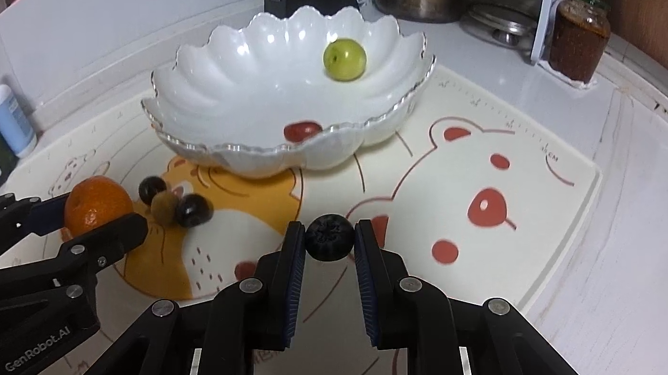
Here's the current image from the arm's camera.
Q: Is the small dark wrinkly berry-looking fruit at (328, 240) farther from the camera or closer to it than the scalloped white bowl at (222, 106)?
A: closer
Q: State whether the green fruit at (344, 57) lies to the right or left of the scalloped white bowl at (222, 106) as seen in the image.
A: right
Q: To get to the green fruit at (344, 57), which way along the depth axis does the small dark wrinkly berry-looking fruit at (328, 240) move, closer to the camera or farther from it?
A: farther
